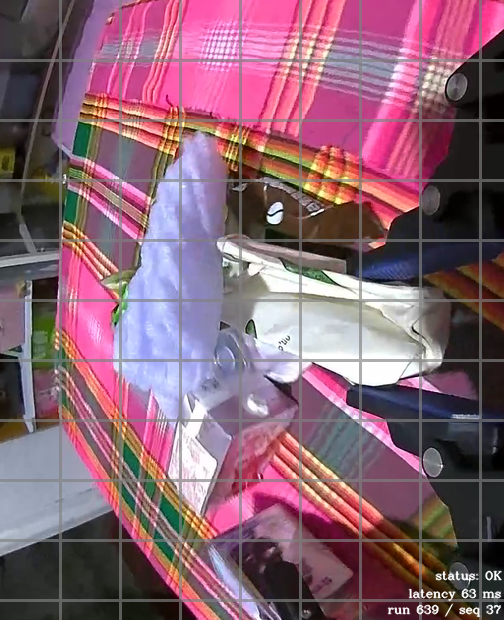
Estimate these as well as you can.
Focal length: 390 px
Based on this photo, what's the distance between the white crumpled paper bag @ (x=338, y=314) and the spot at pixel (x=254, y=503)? ~18.4 cm
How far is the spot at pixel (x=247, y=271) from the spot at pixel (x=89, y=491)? ~140.0 cm
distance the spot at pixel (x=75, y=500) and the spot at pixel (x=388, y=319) ~143.3 cm
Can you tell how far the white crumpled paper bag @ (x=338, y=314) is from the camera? ~11.5 cm
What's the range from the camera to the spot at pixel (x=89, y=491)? ~121.2 cm
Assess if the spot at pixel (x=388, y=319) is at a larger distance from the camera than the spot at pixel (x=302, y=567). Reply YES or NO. NO
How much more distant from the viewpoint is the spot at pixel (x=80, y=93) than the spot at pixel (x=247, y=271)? ~65.4 cm
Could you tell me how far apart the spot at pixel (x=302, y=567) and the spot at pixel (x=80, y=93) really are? ~104.1 cm
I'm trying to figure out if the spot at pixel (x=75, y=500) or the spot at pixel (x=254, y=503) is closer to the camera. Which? the spot at pixel (x=254, y=503)
